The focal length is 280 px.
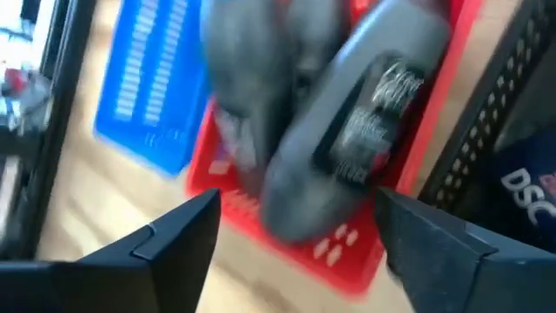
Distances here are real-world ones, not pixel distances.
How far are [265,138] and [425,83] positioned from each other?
0.073 m

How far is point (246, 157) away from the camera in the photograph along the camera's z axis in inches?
6.02

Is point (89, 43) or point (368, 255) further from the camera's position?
point (89, 43)

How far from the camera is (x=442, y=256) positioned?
0.229 ft

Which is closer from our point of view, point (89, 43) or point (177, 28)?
point (177, 28)

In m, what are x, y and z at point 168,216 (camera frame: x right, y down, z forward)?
(-0.031, 0.017, 0.079)

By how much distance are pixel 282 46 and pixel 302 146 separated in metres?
0.048

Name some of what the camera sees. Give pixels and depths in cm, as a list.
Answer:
- grey tube (347, 131): 10.6 cm

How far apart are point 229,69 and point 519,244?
12.0cm

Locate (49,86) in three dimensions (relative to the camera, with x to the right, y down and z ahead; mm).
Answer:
(-316, -98, 389)

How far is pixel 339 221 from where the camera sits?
0.124 metres

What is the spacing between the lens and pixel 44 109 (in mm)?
381

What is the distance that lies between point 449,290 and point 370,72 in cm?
7.2

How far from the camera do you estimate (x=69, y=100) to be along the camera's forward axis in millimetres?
388

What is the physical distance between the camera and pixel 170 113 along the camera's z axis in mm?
259

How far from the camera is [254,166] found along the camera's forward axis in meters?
0.152

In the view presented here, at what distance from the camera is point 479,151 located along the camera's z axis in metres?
0.133

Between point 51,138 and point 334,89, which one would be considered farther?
point 51,138
